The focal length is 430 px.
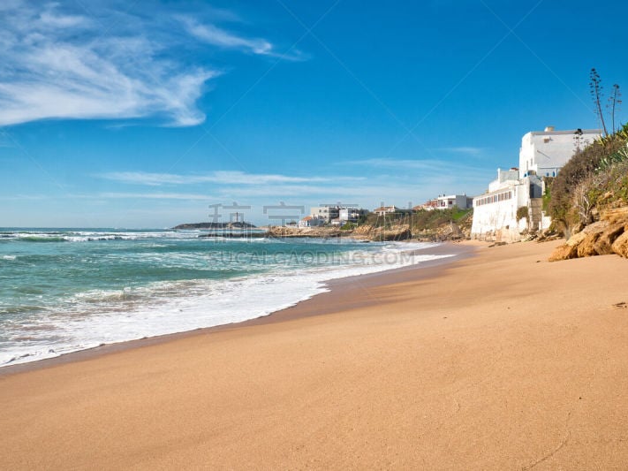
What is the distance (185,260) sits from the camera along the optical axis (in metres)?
25.6

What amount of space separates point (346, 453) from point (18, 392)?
3.63 metres

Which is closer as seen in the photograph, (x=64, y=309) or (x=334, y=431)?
(x=334, y=431)

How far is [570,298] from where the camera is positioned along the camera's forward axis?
6039mm

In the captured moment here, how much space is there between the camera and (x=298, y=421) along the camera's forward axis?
293 centimetres

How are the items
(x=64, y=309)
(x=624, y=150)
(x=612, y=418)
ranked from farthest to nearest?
1. (x=624, y=150)
2. (x=64, y=309)
3. (x=612, y=418)

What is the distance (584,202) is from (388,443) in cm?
2004

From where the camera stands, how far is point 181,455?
2.62 metres

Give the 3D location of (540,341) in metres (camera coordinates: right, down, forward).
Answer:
(2.11, 0.99, 3.99)

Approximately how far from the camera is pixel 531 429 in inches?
98.7

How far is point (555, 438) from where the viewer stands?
7.82 feet

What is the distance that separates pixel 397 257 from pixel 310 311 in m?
19.7

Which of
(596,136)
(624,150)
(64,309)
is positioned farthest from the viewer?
(596,136)

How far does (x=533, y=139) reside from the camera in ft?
152

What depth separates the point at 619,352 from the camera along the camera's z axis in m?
3.49

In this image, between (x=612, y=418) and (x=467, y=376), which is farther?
(x=467, y=376)

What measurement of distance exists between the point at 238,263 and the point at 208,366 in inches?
744

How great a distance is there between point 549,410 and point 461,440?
66 centimetres

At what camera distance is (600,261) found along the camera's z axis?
32.1 ft

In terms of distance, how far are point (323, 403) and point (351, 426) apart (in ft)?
1.44

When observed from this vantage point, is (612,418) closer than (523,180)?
Yes

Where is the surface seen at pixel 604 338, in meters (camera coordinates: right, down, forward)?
(2.61, 0.93, 3.85)

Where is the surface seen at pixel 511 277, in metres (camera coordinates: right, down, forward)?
(5.00, 1.05, 10.82)
